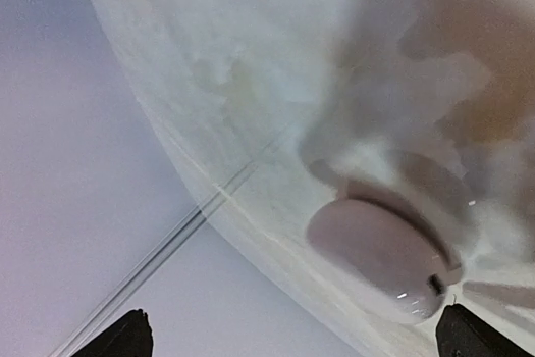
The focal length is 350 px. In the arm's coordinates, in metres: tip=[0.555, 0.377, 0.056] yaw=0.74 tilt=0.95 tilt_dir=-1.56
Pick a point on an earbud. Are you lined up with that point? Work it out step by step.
Earbud: at (383, 259)
Where the gripper would land, going straight down: (343, 279)
Gap right in the picture ≈ 0.005 m
Gap up in the picture ≈ 0.021 m
Picture right, in the arm's axes = (cos(yaw), sin(yaw)) = (cos(0.74), sin(0.74)) = (0.738, 0.674)
Picture up, in the arm's axes = (-sin(yaw), cos(yaw)) = (-0.674, 0.738)
Move = gap right × picture right + gap up × picture up = 0.005 × (0.738, 0.674) + 0.021 × (-0.674, 0.738) = (-0.010, 0.019) m
Goal = tip + move = (0.555, 0.377) + (-0.010, 0.019) = (0.545, 0.396) m
Distance to move = √((-0.010)² + 0.019²) = 0.021 m
Lined up (within 0.02 m)? 0.021 ≥ 0.02, so no
